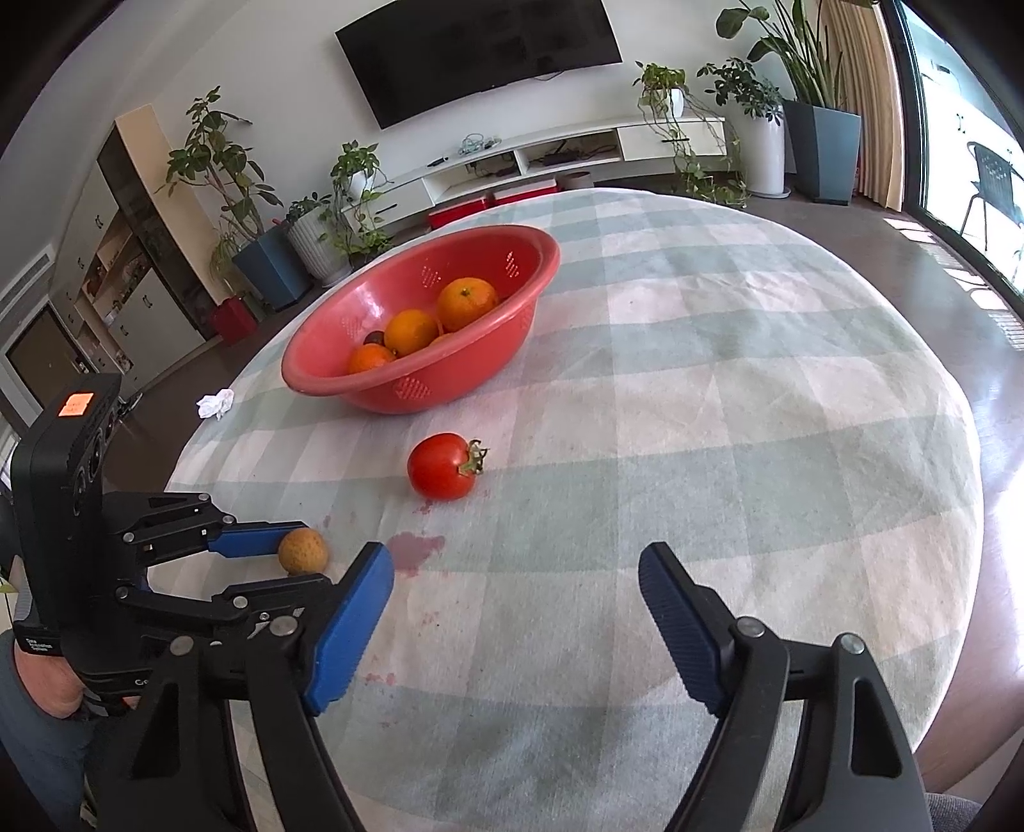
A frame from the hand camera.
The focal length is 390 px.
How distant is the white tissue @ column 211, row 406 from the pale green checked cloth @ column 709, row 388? About 45.9 cm.
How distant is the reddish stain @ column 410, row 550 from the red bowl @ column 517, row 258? About 20.9 cm.
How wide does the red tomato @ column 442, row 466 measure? About 3.2 cm.
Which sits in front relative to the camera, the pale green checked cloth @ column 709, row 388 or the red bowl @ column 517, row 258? The pale green checked cloth.
